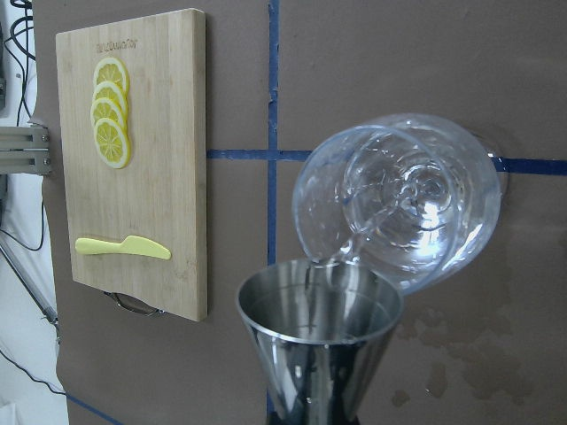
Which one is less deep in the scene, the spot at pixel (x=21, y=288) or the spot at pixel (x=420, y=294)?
the spot at pixel (x=420, y=294)
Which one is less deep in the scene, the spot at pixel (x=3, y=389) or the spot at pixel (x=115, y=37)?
the spot at pixel (x=115, y=37)
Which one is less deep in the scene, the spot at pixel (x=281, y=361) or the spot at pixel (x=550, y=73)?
the spot at pixel (x=281, y=361)
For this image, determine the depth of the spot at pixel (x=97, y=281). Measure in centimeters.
54.8 centimeters
